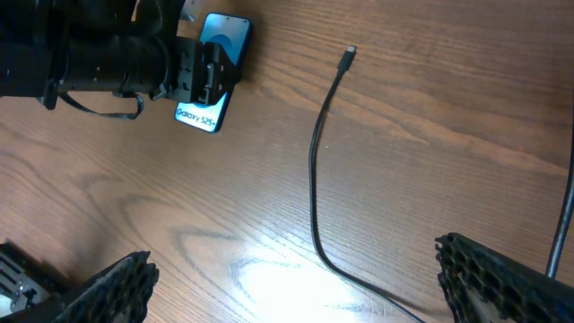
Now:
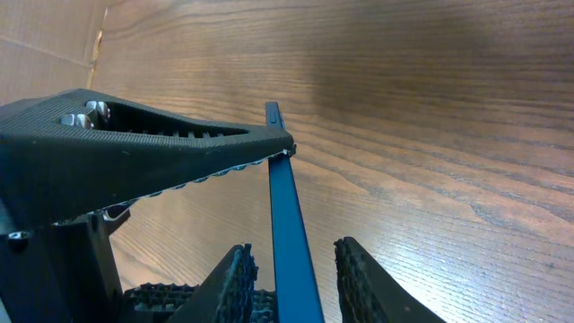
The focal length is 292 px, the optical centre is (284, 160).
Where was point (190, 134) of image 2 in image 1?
moved
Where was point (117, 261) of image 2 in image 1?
[4, 139]
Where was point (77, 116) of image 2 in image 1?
out of view
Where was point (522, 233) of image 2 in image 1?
[279, 101]
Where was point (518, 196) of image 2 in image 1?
[281, 81]
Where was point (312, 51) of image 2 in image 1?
out of view
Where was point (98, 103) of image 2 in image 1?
out of view
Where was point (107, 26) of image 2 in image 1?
out of view
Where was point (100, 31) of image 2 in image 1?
out of view
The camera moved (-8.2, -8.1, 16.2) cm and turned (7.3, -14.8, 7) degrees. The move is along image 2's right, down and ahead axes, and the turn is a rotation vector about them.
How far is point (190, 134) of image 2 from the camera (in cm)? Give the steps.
In image 1: it moved, so can't triangulate
Depth by eye ≈ 10.2 cm
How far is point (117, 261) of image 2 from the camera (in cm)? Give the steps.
In image 1: (4, 139)
Lens distortion: small
Without the rotation = (4, 139) rotated by (-7.3, 14.8, -7) degrees = (123, 201)
Parallax in y = 201 − 261 = -60 px
Pixels from centre = 201 − 160 = 41 px
Depth = (focal length × move down − pixels from centre × move ahead) / parallax = (292 × (-8.1) − 41 × 16.2) / (-60) = (-2365.2 − 664.2) / (-60) = -3029.4 / (-60) = 50.5 cm
